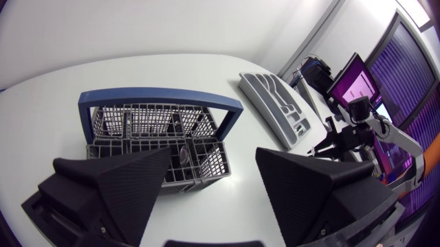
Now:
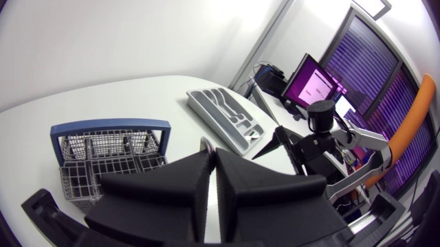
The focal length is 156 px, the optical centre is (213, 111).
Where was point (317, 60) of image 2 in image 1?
[364, 62]
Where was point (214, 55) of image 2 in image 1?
[265, 40]
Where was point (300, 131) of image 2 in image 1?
hidden
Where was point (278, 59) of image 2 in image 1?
[325, 54]
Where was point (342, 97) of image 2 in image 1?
[382, 104]
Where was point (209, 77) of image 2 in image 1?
[258, 62]
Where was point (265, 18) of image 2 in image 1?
[316, 10]
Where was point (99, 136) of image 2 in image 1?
[143, 111]
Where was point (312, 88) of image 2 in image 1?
[356, 90]
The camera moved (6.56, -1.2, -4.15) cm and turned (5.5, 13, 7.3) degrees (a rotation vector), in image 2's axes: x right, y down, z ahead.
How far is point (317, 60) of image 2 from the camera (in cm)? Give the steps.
Match in image 1: (364, 62)
Lens distortion: too large to triangulate
Estimated depth ≈ 177.0 cm
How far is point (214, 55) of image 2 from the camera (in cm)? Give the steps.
Match in image 1: (265, 40)
Lens distortion: too large to triangulate
Estimated depth ≈ 105.7 cm
